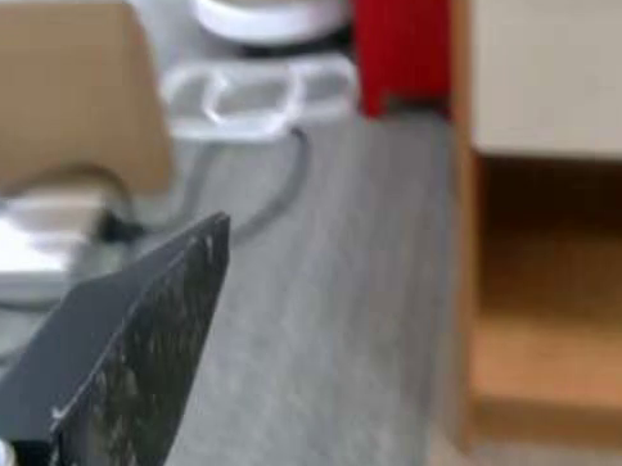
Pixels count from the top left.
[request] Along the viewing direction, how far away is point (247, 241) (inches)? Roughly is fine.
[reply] 35in.
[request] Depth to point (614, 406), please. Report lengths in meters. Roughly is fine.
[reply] 0.54m.
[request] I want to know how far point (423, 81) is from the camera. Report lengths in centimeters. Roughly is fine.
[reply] 100cm.
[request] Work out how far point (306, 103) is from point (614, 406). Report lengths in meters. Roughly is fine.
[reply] 0.67m.
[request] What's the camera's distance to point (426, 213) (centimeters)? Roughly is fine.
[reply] 87cm.
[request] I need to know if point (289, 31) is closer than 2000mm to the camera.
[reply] Yes.
